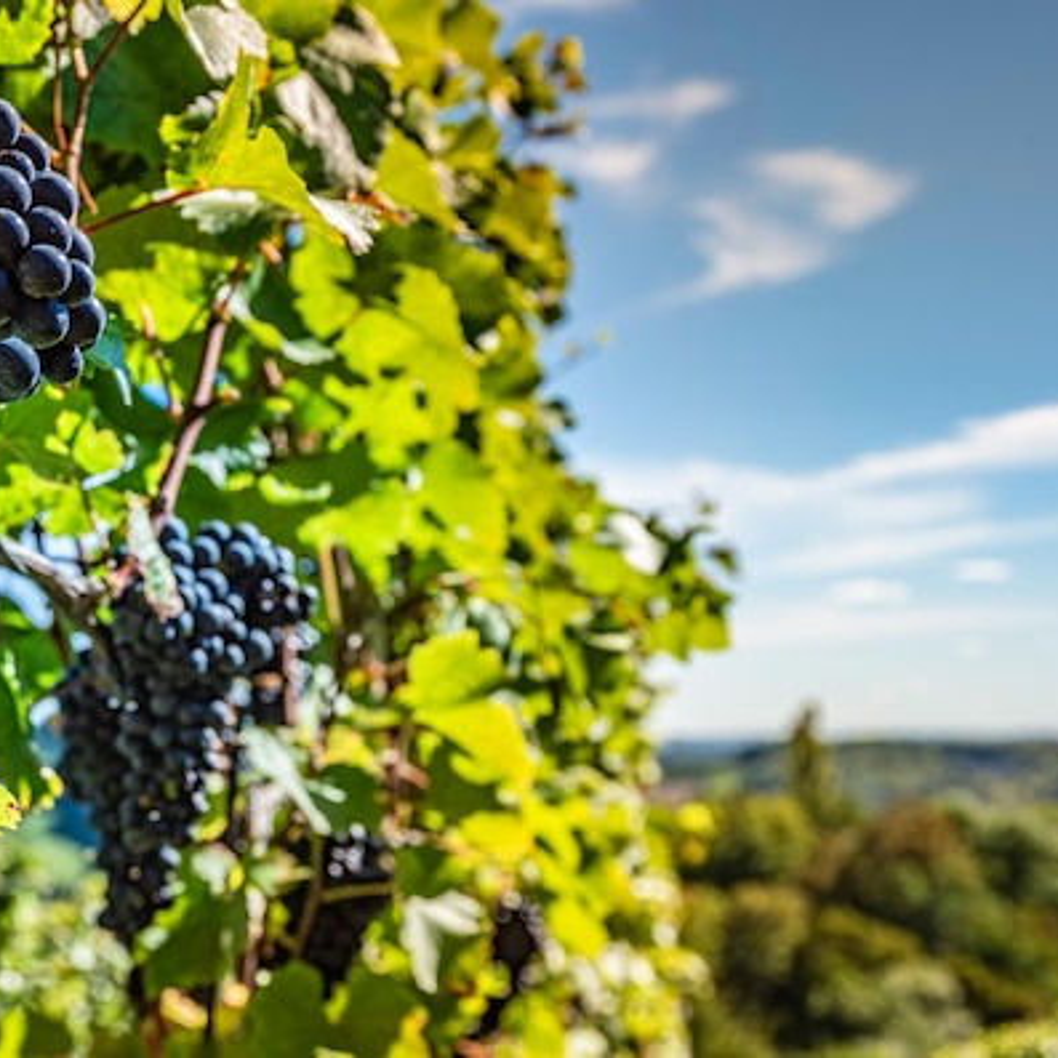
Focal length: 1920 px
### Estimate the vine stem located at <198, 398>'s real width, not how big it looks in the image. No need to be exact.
8 millimetres

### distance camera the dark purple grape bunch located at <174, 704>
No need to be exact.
766 millimetres

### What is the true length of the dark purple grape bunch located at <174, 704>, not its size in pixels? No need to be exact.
172 millimetres

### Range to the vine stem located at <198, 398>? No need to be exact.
828 millimetres

